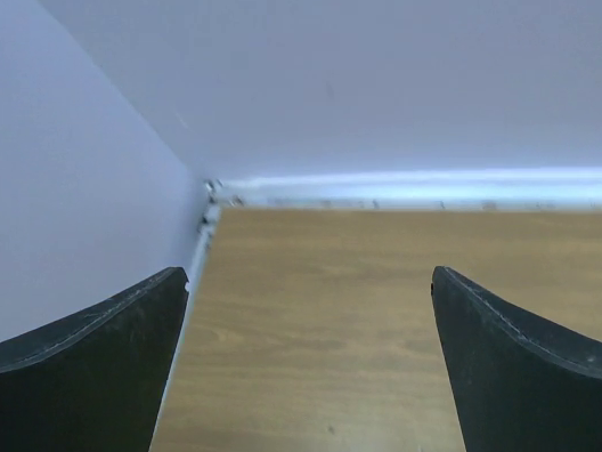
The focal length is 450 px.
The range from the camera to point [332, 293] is 0.451 metres.
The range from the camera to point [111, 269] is 0.457 metres.
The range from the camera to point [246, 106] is 0.451 metres.
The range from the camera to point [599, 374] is 0.060 metres.
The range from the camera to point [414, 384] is 0.386 metres.
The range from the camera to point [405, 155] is 0.472 metres.
